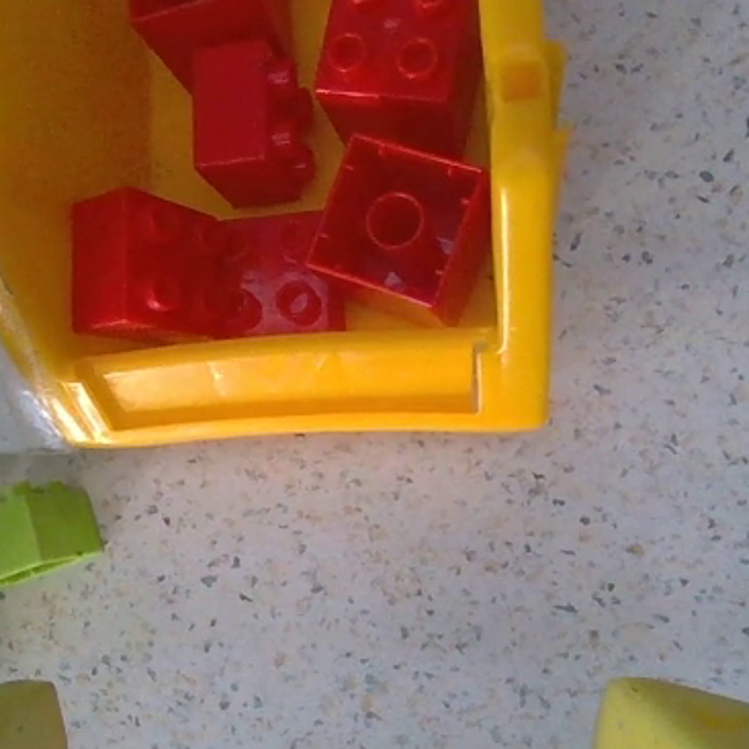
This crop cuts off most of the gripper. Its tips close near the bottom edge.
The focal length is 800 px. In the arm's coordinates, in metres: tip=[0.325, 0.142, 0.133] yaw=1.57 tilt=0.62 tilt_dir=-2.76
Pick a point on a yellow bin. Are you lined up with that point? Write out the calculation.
Yellow bin: pixel (529, 232)
Spot straight below the gripper: (447, 603)
Offset right in the image ≈ 0.025 m
Offset up in the image ≈ 0.073 m
Image right, in the arm's axes = (cos(yaw), sin(yaw)) = (cos(1.57), sin(1.57)) = (0.001, 1.000)
Image up, in the arm's axes = (-sin(yaw), cos(yaw)) = (-1.000, 0.001)
Move = offset right × image right + offset up × image up = 0.025 × (0.001, 1.000) + 0.073 × (-1.000, 0.001) = (-0.073, 0.025) m
Target = tip + move = (0.325, 0.142) + (-0.073, 0.025) = (0.252, 0.167) m
Distance to move = √((-0.073)² + 0.025²) = 0.077 m
Lined up (within 0.02 m)? 0.077 ≥ 0.02, so no
